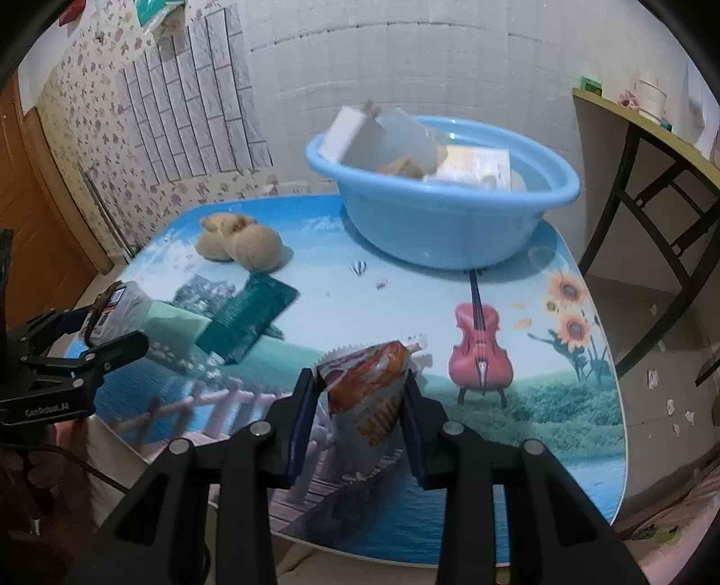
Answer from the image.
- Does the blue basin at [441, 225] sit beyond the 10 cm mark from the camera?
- yes
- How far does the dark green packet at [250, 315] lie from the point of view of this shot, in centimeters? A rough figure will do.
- Depth: 20 cm.
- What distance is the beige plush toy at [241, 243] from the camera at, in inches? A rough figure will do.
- 9 in, roughly.
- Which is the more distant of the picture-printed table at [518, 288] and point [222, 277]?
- Looks like point [222, 277].
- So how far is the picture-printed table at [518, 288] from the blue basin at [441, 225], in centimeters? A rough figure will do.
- roughly 10 cm
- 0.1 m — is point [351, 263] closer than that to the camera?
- no
